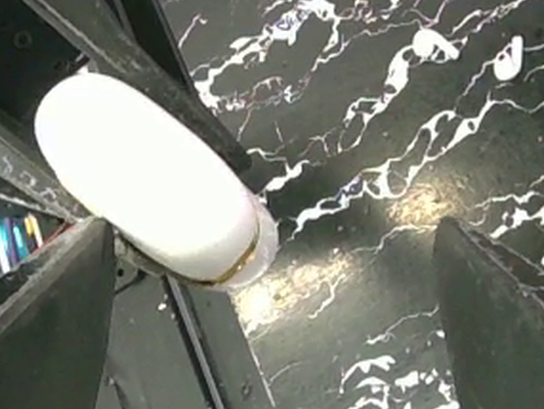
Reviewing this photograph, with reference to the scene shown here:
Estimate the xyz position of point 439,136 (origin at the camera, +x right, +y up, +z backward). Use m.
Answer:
(0.111, 0.045, -0.493)

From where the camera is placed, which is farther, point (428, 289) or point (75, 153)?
point (428, 289)

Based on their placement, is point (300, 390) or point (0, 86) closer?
point (0, 86)

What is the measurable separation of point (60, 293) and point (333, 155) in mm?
415

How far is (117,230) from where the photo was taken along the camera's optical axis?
0.150 m

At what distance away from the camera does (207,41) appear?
0.577 m

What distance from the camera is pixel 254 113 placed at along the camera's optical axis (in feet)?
1.798

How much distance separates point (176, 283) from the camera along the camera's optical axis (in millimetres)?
549

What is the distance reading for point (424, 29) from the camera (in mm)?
511

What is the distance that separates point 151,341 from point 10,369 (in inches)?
17.94

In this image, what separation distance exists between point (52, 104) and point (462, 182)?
371 mm

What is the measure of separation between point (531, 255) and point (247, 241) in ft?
1.154

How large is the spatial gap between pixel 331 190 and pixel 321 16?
13.2cm

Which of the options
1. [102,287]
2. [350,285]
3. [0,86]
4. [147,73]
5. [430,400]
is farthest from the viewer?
[350,285]

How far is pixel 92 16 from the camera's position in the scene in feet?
0.536

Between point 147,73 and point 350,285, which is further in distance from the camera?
point 350,285

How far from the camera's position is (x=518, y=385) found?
9.9 centimetres

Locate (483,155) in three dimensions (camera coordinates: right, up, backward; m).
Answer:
(0.136, 0.032, -0.480)

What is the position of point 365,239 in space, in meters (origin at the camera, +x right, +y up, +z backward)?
(0.062, -0.022, -0.500)

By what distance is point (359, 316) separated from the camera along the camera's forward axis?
49.2 cm

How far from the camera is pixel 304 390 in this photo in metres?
0.497

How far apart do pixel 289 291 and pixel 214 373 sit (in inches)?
3.03

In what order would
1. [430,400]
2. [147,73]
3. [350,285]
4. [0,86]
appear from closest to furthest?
[147,73] < [0,86] < [430,400] < [350,285]
